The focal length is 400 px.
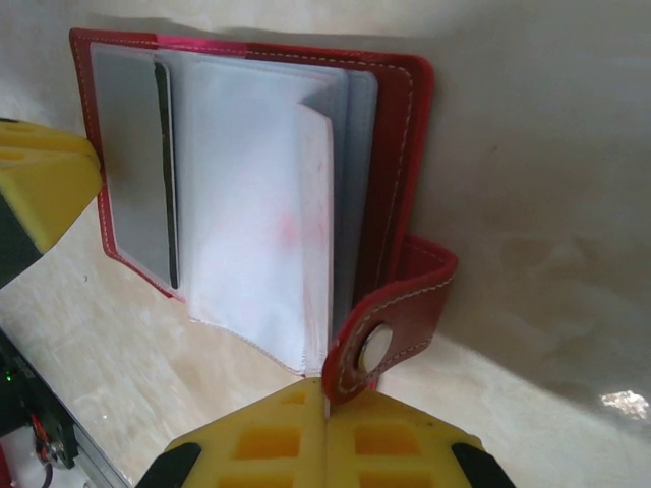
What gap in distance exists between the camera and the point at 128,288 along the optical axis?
216 millimetres

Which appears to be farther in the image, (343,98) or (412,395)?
(412,395)

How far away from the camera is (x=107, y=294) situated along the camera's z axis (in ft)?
0.779

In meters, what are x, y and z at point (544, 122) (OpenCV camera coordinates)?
(0.043, -0.025, 0.078)

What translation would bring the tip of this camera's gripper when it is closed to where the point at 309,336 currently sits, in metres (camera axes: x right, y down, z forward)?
(-0.005, -0.009, 0.025)

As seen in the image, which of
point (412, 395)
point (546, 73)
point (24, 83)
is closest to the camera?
point (546, 73)

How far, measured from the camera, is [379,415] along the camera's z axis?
7.3cm

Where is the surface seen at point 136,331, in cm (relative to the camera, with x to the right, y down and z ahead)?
(-10.7, 4.7, 22.5)

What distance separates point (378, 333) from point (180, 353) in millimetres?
150

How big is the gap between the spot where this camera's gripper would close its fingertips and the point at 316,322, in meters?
0.025

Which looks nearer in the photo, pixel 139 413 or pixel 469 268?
pixel 469 268

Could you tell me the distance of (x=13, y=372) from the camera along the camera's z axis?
416 mm

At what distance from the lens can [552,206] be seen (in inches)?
3.19

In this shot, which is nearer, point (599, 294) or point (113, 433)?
point (599, 294)

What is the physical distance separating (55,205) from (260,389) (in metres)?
0.106

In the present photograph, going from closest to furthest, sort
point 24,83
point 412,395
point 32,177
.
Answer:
point 412,395 < point 32,177 < point 24,83

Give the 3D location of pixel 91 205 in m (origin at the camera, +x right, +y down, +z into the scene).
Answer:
(-0.129, -0.023, 0.218)

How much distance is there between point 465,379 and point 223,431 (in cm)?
6.5

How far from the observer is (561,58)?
7.3cm

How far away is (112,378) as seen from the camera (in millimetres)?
272

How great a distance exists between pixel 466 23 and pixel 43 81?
22.9 cm

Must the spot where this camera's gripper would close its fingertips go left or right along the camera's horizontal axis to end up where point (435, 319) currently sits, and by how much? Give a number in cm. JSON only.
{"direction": "right", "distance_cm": 2.7}

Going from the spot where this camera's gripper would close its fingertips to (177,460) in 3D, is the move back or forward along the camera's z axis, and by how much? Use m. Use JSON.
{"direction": "back", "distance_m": 0.034}

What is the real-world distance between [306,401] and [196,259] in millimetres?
84

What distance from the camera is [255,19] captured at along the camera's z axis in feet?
0.375

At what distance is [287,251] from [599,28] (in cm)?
8.5

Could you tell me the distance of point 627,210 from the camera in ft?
0.241
